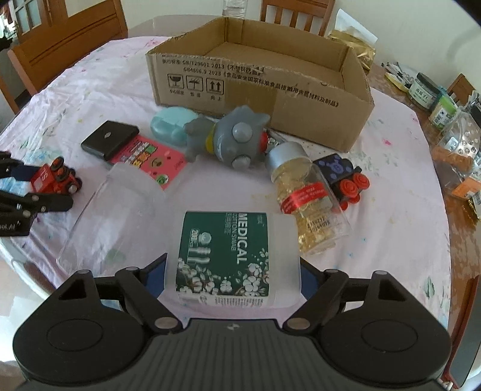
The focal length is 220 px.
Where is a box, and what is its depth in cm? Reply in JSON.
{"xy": [308, 80], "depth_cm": 17.5}
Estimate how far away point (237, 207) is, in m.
0.195
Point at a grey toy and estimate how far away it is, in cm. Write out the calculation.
Position in the image: (237, 139)
Endpoints: (184, 131), (267, 140)
Span in pixels = sqrt((267 - 184)^2 + (140 - 131)^2) = 83 px
Physical span: about 7.2 cm
Distance = focal length * physical span / span in pixels = 220 * 7.2 / 83 = 19.1 cm
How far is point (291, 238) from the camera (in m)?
0.125
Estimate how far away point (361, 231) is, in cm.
19.0
